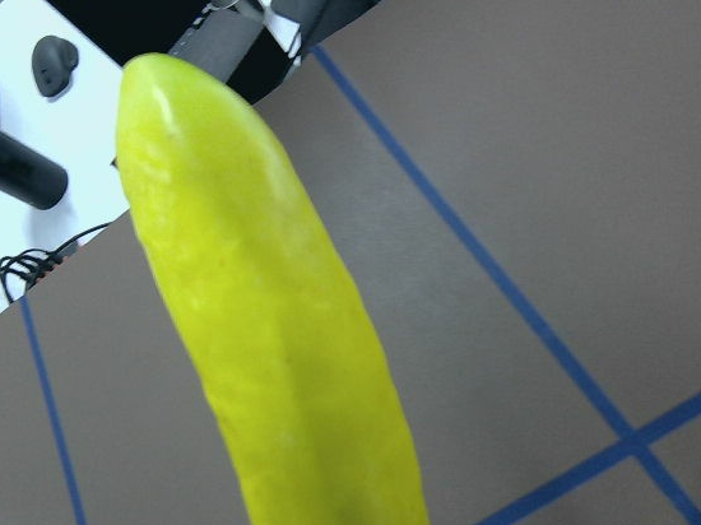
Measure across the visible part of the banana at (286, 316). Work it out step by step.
Physical span ~ 3.9 cm
Edges: (188, 353), (357, 290)
Span in pixels = sqrt((357 - 188)**2 + (353 - 290)**2) = 180 px
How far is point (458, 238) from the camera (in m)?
0.433
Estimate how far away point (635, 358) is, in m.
0.359
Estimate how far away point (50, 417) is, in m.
0.553
